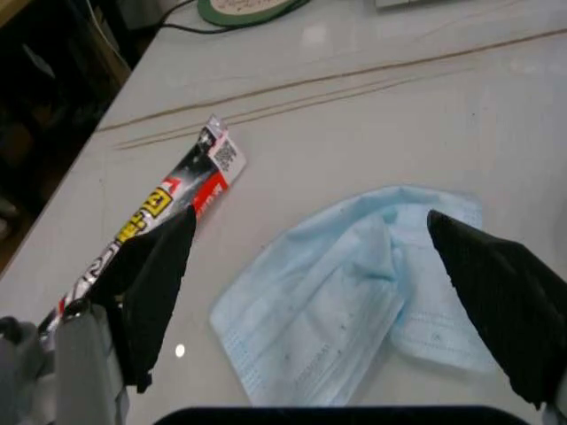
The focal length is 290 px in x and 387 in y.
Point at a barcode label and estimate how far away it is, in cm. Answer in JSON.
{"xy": [229, 159], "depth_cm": 22.9}
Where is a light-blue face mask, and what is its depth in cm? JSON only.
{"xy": [302, 323], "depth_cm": 16.3}
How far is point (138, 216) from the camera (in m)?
0.197
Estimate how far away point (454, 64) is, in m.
0.238
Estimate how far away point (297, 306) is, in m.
0.168
